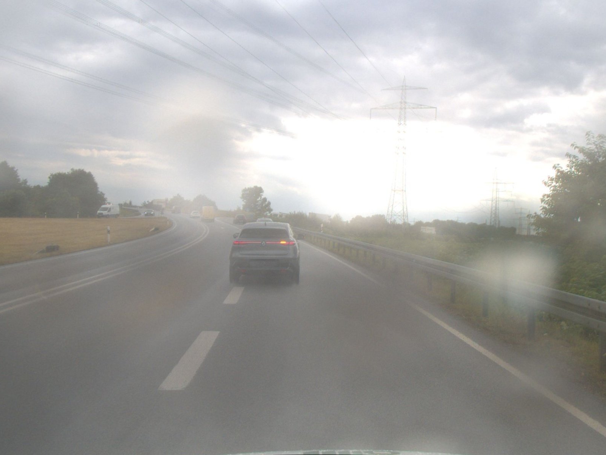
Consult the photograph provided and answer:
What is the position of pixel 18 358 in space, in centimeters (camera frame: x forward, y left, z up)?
(712, 326, -144)

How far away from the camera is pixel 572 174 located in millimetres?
16089

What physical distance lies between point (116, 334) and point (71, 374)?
7.32 feet

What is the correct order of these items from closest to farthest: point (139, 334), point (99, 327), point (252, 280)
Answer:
point (139, 334)
point (99, 327)
point (252, 280)

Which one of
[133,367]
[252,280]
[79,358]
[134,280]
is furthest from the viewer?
[134,280]

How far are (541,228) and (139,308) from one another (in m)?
10.8

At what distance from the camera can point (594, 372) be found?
650 centimetres

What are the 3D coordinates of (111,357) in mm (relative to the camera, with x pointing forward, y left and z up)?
(7179, 2224, -1441)

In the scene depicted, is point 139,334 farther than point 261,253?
No

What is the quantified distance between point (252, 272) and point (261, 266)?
0.80 ft

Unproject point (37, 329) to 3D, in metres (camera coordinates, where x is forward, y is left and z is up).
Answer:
(9.00, 3.85, -1.41)

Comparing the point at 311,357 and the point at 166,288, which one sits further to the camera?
the point at 166,288

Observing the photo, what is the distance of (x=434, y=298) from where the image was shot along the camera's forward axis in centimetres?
1293

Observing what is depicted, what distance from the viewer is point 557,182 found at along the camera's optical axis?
17.3 meters

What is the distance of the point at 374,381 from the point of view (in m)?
6.05

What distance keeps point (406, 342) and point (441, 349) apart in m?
0.54

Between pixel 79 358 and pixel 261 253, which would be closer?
pixel 79 358

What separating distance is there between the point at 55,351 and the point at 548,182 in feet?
46.8

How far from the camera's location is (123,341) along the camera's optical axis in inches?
319

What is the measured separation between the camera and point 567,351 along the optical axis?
7.62 m

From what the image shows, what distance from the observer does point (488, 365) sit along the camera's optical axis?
266 inches

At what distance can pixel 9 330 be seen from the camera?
29.5 ft

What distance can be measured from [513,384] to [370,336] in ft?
9.09
